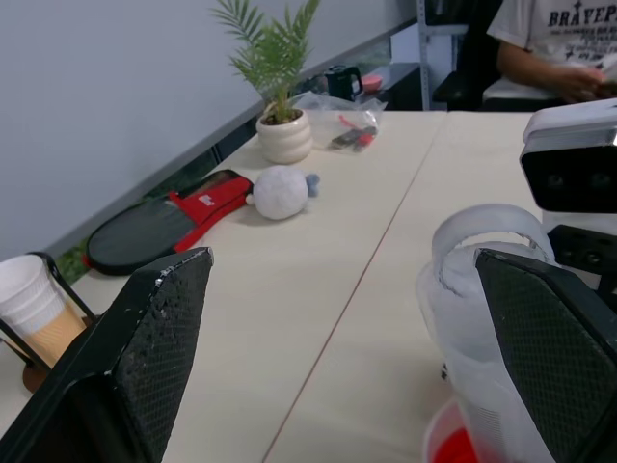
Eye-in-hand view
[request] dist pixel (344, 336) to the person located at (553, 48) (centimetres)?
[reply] I get 114.5 centimetres.
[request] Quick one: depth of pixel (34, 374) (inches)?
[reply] That's 15.6 inches.
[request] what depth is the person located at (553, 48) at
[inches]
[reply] Roughly 42.0 inches.
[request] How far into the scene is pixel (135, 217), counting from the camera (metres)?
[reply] I'd say 0.605 metres.
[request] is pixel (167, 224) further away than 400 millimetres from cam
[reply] yep
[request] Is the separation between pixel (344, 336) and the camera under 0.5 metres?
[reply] yep
